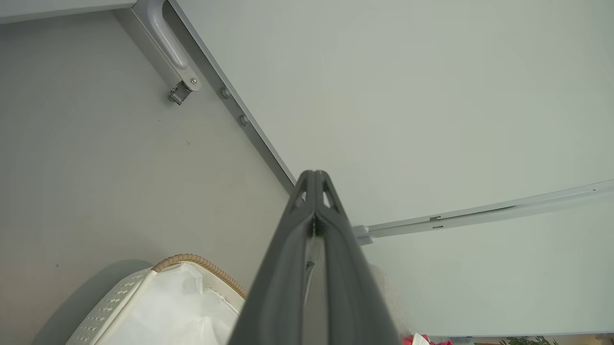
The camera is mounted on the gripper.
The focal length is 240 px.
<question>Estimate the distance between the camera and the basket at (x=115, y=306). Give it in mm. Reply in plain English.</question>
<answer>268 millimetres.</answer>
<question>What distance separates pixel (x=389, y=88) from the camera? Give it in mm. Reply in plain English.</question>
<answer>About 554 millimetres from the camera.</answer>
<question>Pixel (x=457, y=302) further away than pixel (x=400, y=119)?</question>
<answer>Yes</answer>
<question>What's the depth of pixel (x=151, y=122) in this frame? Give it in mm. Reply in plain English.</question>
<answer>Somewhere near 490 millimetres.</answer>
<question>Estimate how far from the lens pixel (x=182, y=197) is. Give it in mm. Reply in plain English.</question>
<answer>The depth is 509 millimetres.</answer>
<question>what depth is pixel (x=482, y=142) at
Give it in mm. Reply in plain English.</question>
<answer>The depth is 584 millimetres.</answer>
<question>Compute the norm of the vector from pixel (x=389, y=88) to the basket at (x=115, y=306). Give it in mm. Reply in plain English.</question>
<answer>Best guess: 619 millimetres.</answer>
